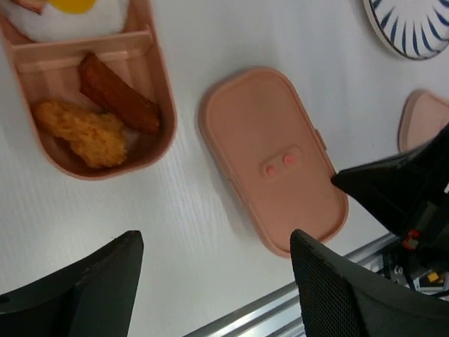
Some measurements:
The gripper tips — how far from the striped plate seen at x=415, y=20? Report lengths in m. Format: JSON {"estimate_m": 0.446}
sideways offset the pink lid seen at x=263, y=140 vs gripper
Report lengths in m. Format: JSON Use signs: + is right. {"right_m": 0.049}
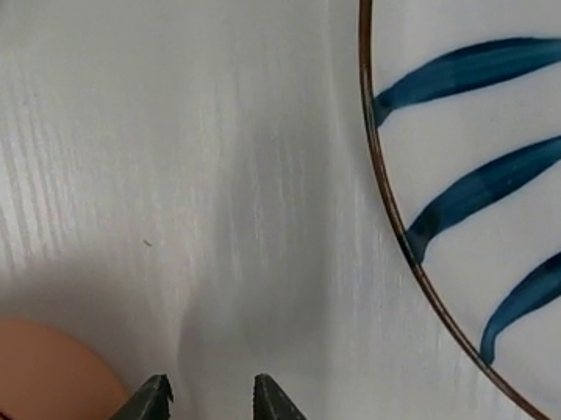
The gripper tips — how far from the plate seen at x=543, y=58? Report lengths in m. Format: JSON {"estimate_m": 0.099}
